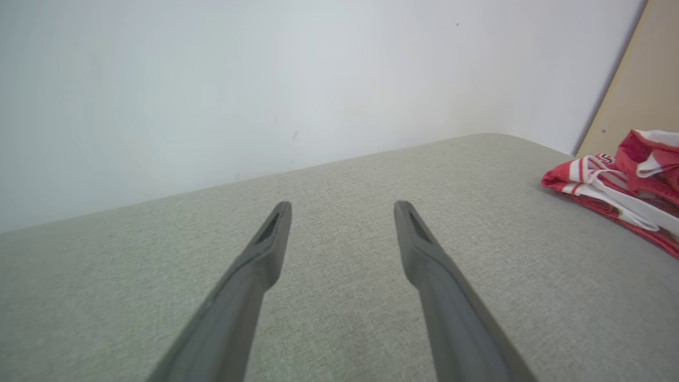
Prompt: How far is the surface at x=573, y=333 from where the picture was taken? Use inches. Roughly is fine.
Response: It's about 6 in away.

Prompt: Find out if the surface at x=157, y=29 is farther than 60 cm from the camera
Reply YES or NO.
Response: NO

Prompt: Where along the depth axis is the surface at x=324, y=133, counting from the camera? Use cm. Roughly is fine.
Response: Close to 52 cm.

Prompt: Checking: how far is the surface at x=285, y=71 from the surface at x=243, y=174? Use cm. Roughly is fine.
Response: My estimate is 20 cm.

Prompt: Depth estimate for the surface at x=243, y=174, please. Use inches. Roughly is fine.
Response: About 19 in.

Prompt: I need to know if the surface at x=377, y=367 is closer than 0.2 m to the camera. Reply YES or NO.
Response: YES

